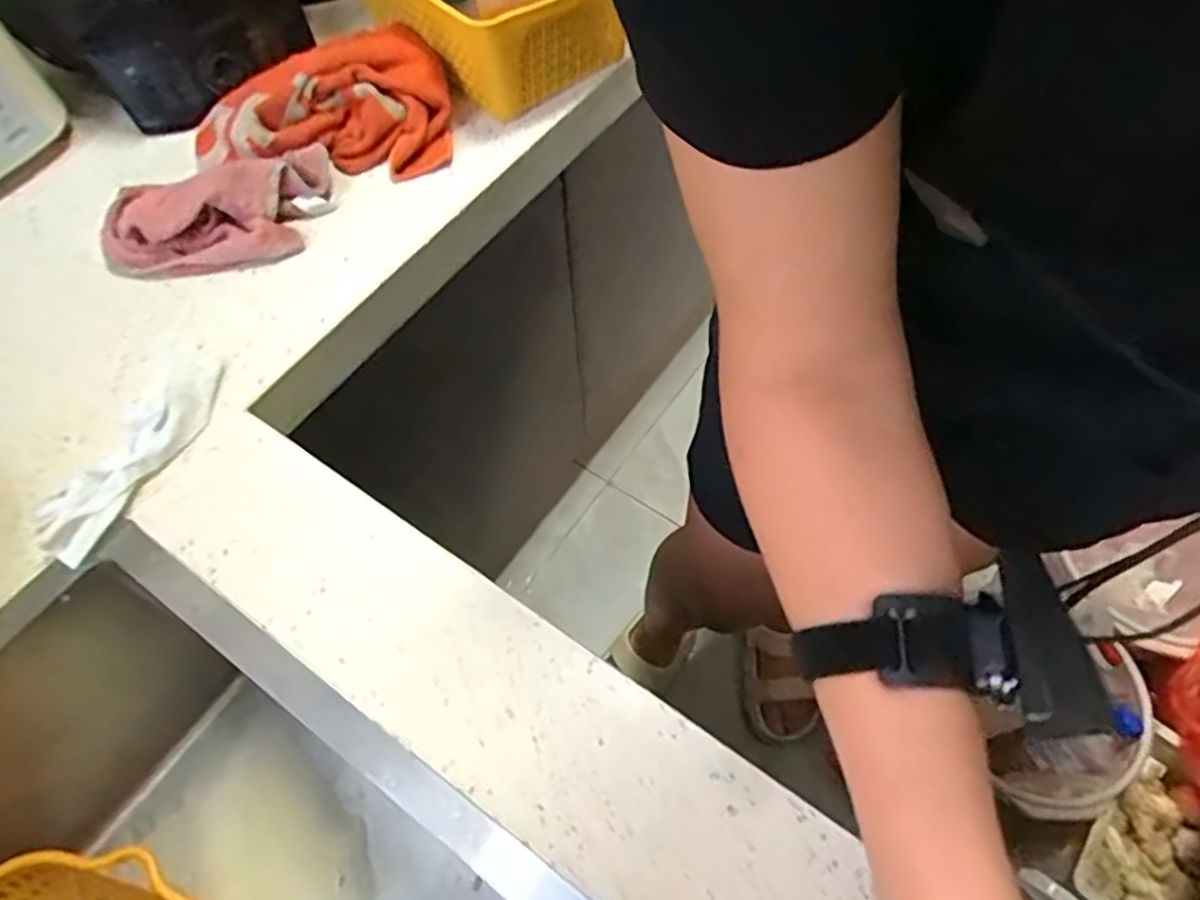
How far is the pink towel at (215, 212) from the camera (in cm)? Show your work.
Edges: (100, 239), (330, 195)
True span: about 17.8 cm
Apparent span = sqrt((330 - 100)^2 + (239 - 195)^2) = 234 px
Focal length: about 730 px
Distance = focal length * true span / apparent span = 730 * 17.8 / 234 = 55.5 cm
